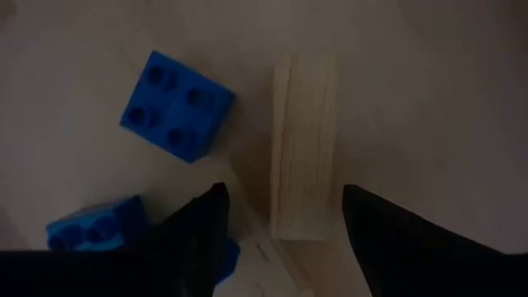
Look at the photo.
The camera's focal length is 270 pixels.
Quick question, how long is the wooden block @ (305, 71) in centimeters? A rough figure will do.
about 8 cm
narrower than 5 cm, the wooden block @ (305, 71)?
yep
